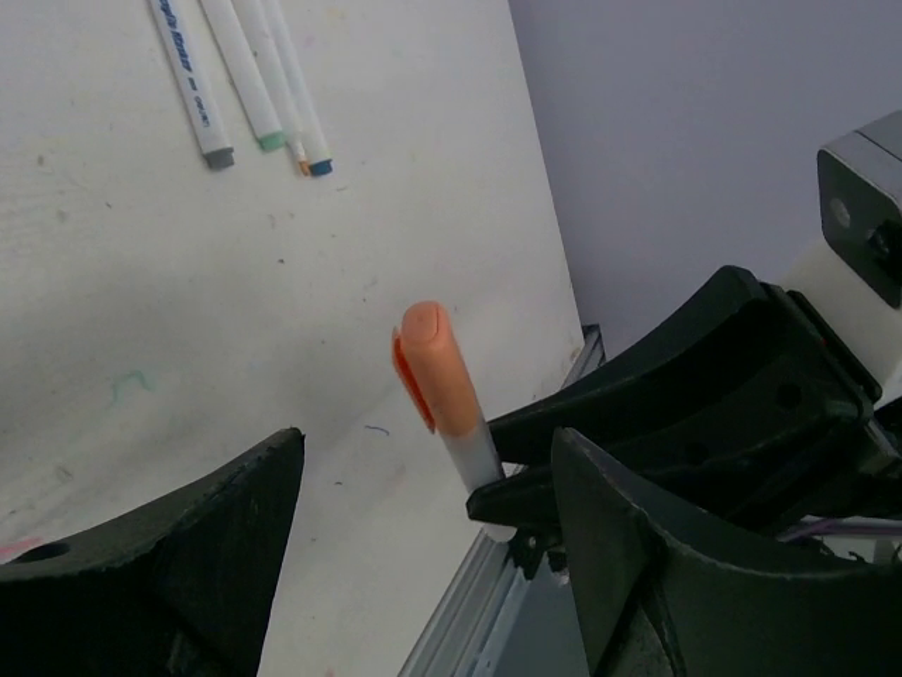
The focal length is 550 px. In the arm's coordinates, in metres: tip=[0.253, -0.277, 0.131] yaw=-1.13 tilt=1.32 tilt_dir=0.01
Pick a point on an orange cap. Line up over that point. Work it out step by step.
Orange cap: pixel (430, 367)
Spot straight below the gripper: (156, 444)
Gap right in the picture: about -0.013 m, ignoring height (the point only appears right of the landing spot because of the viewpoint)
Gap up in the picture: about 0.015 m
Picture right, in the arm's axes = (cos(yaw), sin(yaw)) = (cos(-1.13), sin(-1.13)) = (0.427, -0.904)
Picture up, in the arm's axes = (-sin(yaw), cos(yaw)) = (0.904, 0.427)
Move = gap right * picture right + gap up * picture up = -0.013 * (0.427, -0.904) + 0.015 * (0.904, 0.427) = (0.008, 0.018) m
Target = tip + move = (0.253, -0.277) + (0.008, 0.018) = (0.261, -0.259) m
Distance to move = sqrt(0.008^2 + 0.018^2) = 0.01970 m
Lined up before the move (within 0.02 m)? 0.01970 < 0.02, so yes
